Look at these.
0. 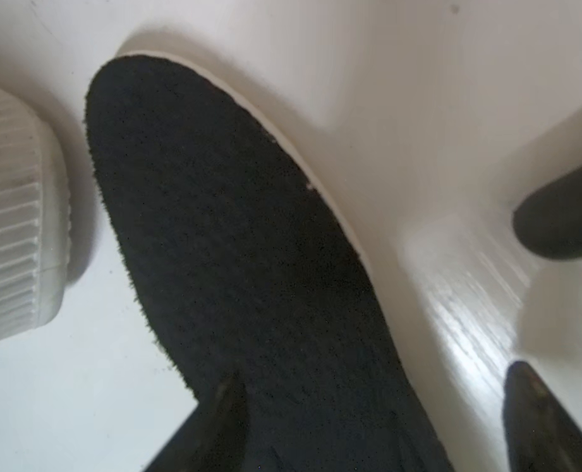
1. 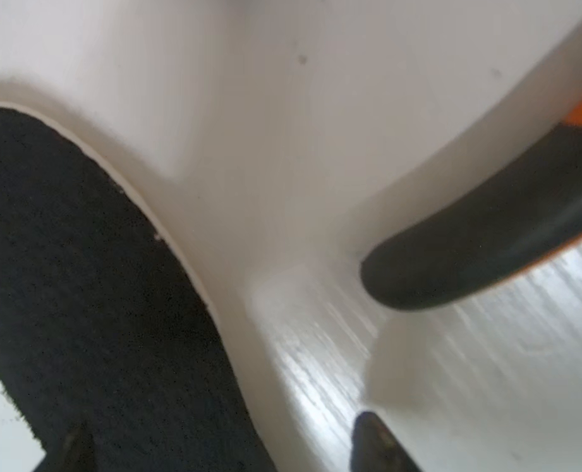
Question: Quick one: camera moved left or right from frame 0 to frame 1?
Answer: Right.

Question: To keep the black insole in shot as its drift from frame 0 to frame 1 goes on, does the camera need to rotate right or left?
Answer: Left.

